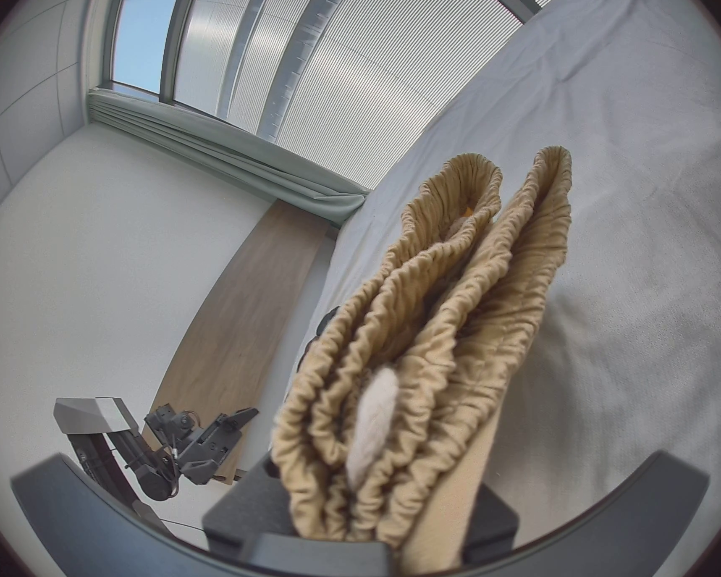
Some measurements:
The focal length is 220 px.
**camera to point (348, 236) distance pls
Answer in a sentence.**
In this image, the depth of point (348, 236) is roughly 1.119 m.

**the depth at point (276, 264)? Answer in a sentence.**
In camera coordinates, point (276, 264) has a depth of 1.111 m.

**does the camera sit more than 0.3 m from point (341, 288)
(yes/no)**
Yes.

